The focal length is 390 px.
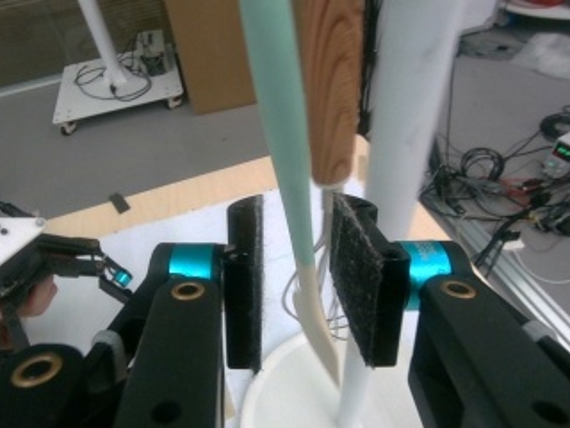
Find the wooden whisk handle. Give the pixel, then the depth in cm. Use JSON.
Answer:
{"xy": [335, 88], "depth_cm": 14.3}

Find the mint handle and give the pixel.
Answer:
[278,134]

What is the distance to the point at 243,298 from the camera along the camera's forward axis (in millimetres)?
85

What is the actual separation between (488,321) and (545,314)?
129.2 centimetres

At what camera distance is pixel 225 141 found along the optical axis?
175.3cm

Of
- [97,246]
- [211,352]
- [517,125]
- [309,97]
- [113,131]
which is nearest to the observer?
[211,352]

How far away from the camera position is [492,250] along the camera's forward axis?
1280mm

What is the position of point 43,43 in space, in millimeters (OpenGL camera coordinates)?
(-1433, 1012, -2187)

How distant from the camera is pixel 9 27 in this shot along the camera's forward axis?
2.075 m

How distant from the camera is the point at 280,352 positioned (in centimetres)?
42.3

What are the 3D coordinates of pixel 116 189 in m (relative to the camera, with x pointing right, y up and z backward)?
(-0.712, 0.102, -1.589)

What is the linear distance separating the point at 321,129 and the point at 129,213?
0.543 m

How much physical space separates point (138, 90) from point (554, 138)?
6.270 feet

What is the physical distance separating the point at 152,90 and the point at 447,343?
2136mm

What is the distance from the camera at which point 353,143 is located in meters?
0.165

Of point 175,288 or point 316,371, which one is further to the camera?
point 316,371

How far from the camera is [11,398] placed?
46 mm

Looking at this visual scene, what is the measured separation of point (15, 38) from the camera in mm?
2113

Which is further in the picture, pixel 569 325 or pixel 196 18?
pixel 196 18
